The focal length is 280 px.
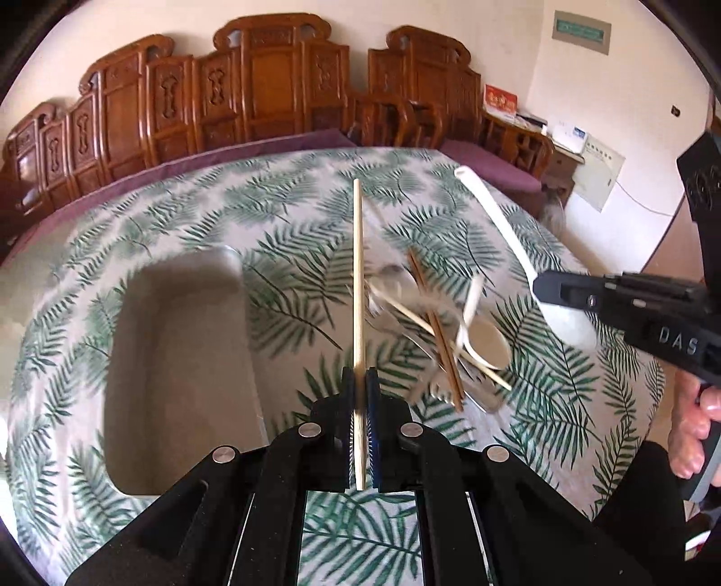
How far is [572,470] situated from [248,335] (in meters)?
0.333

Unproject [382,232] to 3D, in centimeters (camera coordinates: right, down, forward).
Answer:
(3.0, -10.0, 36.4)

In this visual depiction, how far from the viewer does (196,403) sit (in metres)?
0.188

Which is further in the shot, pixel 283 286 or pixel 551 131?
pixel 551 131

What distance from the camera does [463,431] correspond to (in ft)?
0.646

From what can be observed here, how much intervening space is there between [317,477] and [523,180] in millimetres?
1296

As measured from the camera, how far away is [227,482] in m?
0.055

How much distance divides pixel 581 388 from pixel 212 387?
371mm

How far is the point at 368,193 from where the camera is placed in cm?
44.0

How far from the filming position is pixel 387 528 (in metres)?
0.144

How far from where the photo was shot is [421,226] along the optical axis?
0.385 metres

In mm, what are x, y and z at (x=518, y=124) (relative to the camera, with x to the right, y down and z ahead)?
(944, -1087, 1187)

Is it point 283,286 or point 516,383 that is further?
point 283,286

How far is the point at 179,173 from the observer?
755 millimetres

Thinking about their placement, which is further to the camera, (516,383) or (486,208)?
(516,383)

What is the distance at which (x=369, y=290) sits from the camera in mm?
285

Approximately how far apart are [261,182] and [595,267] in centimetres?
188.4
